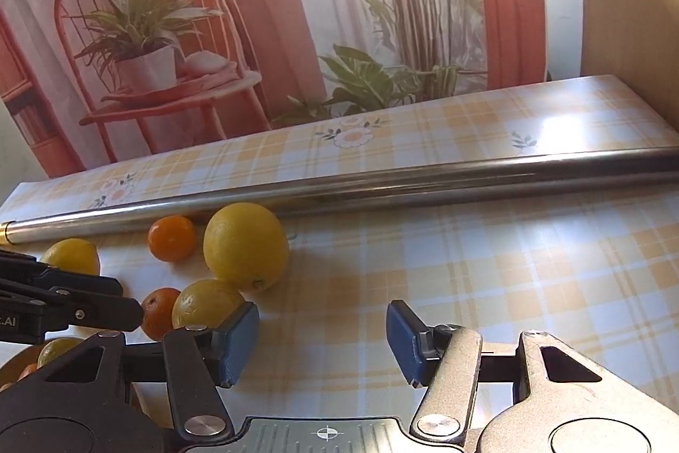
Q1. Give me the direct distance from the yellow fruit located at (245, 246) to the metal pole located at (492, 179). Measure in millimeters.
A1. 168 mm

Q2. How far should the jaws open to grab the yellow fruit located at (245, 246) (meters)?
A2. 0.055 m

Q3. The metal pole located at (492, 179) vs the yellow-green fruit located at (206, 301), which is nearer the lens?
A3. The yellow-green fruit

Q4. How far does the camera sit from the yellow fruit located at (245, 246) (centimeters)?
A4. 22.7 cm

